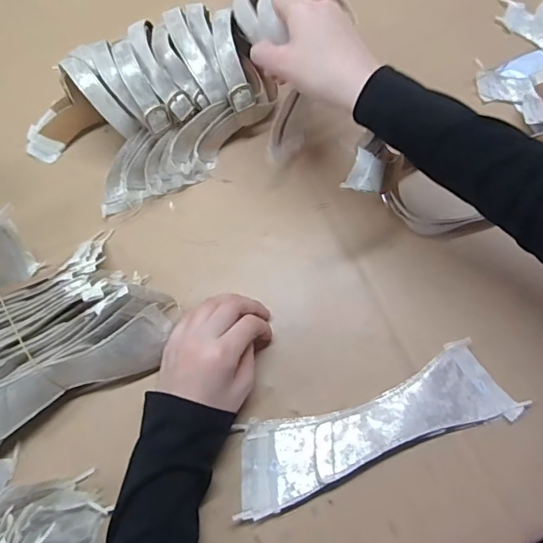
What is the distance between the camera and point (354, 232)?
0.474 m

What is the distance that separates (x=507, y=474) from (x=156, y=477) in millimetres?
271

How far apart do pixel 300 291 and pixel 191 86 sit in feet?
0.714

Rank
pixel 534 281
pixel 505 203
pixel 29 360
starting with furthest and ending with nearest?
pixel 534 281, pixel 29 360, pixel 505 203

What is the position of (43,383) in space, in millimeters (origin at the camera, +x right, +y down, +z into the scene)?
(-186, 90, 399)

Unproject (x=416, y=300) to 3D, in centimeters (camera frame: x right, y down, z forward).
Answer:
(12.9, 2.5, 45.1)

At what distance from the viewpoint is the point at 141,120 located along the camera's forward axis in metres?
0.456

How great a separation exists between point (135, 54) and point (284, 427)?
1.164 feet

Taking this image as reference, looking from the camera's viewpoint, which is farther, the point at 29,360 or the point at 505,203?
the point at 29,360

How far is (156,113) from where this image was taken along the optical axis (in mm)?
454

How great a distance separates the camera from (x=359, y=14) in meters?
0.572

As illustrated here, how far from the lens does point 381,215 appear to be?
18.67 inches

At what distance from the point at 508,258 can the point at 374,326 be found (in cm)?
13.7

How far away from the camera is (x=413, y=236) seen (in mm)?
467

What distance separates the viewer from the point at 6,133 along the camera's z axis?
52.7 cm

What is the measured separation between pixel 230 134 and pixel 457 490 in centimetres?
37.2

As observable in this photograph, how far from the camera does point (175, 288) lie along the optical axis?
457 mm

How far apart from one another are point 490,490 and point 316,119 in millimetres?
357

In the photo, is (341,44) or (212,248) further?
(212,248)

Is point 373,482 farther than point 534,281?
No

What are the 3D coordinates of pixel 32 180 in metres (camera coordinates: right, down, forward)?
(-0.249, -0.095, 0.501)

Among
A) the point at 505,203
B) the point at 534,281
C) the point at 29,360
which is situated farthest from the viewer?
the point at 534,281

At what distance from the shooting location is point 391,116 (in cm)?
37.0
